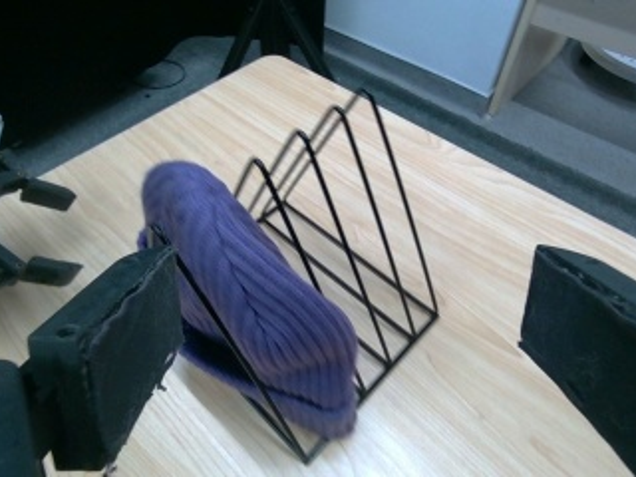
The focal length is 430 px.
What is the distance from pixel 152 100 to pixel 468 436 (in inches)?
62.98

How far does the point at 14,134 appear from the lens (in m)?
1.379

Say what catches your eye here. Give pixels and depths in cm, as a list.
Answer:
- hat (263, 289): 20.0 cm
- rack (382, 229): 29.3 cm

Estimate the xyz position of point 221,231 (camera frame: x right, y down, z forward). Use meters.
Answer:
(-0.044, -0.003, 0.196)

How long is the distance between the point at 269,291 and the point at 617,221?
132.1 cm

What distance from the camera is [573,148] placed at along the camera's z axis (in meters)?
1.371

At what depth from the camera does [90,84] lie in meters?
1.476

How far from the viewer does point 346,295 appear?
1.245ft

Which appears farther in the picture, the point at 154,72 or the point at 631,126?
the point at 154,72

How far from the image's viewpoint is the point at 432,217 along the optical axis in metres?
0.435

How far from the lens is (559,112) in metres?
1.482

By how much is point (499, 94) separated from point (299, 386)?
142.1cm

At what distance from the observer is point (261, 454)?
0.301m

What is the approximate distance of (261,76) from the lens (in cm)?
58.8

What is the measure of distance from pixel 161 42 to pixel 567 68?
1.534 meters

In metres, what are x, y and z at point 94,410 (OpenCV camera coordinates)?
(-0.033, 0.026, 0.064)

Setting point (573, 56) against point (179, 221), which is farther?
point (573, 56)

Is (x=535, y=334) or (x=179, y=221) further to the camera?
(x=179, y=221)
